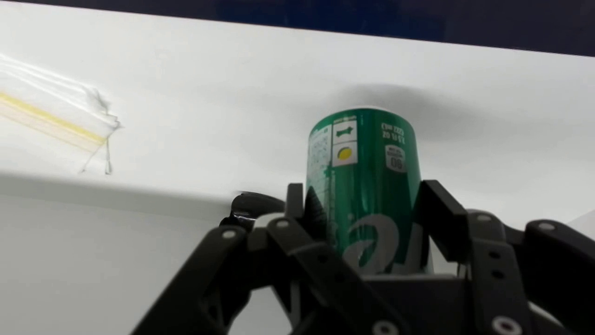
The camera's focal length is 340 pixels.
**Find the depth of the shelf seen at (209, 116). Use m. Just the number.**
0.255

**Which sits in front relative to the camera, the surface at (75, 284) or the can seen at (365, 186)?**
can seen at (365, 186)

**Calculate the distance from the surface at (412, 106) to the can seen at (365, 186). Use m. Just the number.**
0.100

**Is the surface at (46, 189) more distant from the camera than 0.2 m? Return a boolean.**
True

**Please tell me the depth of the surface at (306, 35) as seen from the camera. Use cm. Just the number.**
18.2

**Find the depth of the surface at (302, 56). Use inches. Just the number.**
7.7

